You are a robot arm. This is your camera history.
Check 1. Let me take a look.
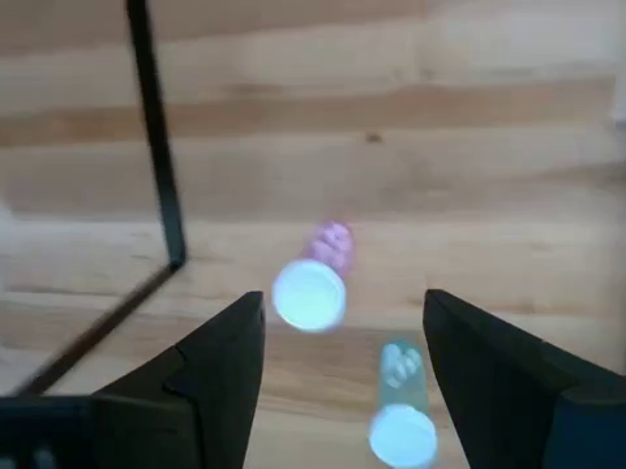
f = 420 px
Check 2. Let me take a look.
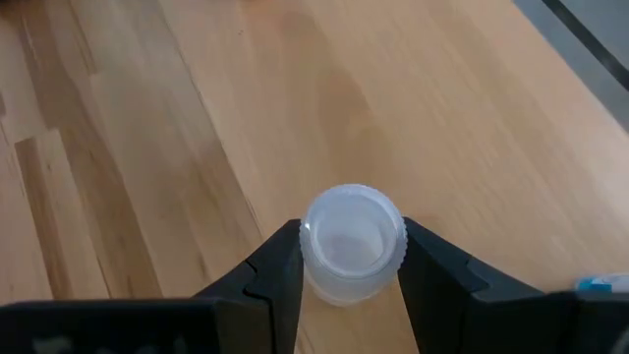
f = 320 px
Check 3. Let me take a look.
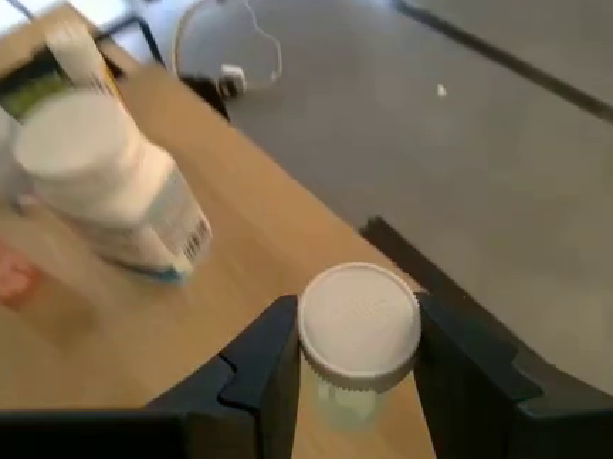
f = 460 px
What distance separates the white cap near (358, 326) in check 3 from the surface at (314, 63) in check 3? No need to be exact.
Approximately 180cm

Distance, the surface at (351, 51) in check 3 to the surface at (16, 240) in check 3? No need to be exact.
Approximately 172cm

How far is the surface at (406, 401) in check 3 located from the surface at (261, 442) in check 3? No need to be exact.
Approximately 13cm

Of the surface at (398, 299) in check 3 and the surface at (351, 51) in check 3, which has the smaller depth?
The surface at (398, 299) in check 3

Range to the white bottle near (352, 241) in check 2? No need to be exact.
Approximately 9cm

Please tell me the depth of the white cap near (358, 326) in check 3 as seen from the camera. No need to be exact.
Approximately 9cm

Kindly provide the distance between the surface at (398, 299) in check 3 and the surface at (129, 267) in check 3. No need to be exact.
Approximately 15cm

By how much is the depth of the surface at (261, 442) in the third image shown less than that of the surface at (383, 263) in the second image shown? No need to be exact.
3cm

